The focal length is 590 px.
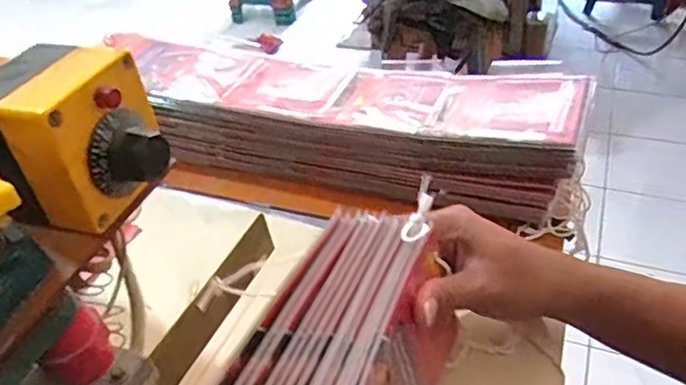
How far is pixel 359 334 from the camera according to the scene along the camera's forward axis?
31.5cm

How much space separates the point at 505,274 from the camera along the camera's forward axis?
0.39 metres

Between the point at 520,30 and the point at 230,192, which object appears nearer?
the point at 230,192

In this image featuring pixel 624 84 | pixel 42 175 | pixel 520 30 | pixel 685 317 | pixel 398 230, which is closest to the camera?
pixel 42 175

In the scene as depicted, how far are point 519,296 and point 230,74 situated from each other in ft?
1.28

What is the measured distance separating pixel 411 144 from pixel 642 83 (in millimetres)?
2076

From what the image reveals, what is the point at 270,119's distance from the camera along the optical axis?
1.909 feet

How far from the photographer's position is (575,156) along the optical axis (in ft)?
1.54

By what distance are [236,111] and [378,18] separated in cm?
128.7

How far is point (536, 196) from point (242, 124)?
0.971 ft

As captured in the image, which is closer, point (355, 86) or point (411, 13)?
point (355, 86)

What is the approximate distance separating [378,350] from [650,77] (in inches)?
91.79

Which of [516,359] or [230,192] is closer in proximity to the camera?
[516,359]

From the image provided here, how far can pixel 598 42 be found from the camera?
266.4 centimetres

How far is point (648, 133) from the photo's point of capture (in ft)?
6.74

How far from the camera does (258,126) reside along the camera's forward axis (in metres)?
0.60

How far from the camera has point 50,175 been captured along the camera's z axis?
29.0 cm

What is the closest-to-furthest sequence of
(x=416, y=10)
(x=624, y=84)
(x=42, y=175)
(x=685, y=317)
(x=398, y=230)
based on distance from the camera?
(x=42, y=175) → (x=398, y=230) → (x=685, y=317) → (x=416, y=10) → (x=624, y=84)

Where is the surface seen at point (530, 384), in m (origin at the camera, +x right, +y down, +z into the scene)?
(0.135, 0.138, 0.420)

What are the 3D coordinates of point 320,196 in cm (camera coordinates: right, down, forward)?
(-2.4, 0.4, 62.0)

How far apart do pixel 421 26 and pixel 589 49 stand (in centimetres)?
132.7

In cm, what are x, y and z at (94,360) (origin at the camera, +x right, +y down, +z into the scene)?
(-13.8, 9.3, 32.5)

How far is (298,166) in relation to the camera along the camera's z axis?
60.7 centimetres
